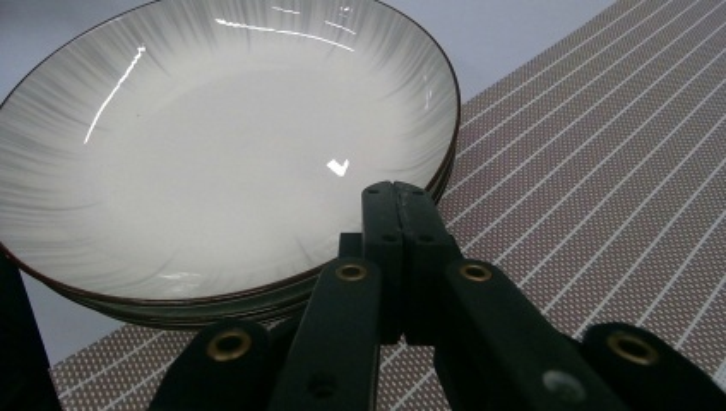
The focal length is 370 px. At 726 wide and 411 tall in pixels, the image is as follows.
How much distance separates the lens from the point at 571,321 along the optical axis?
139 mm

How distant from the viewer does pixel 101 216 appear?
16.6cm

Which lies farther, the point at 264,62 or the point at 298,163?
the point at 264,62

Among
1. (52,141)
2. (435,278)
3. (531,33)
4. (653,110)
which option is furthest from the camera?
(531,33)

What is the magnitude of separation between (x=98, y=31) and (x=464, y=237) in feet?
0.702

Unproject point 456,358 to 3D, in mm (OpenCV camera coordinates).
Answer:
(17, 28, 67)

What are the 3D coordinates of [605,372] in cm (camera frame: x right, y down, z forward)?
(3.5, 2.4, 5.3)

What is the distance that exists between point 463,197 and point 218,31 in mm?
170

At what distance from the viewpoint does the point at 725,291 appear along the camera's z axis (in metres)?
0.143

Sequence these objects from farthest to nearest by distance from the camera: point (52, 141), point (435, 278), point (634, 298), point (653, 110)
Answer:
point (653, 110), point (52, 141), point (634, 298), point (435, 278)

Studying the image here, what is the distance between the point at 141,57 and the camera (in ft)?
0.668

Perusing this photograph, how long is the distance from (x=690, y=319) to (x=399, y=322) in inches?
5.04

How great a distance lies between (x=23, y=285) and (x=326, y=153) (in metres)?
0.140

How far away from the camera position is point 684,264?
0.492ft

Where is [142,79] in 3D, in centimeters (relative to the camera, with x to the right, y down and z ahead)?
(-12.1, -7.0, 20.5)

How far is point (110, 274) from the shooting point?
137mm

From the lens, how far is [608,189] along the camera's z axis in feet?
0.571

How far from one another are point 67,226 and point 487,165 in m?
0.189

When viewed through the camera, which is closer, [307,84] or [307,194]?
[307,194]

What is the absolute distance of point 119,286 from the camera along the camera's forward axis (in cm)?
13.1

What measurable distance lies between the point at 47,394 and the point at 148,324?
0.146 feet

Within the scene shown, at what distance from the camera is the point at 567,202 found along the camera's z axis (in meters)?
0.170

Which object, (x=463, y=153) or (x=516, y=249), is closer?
(x=516, y=249)
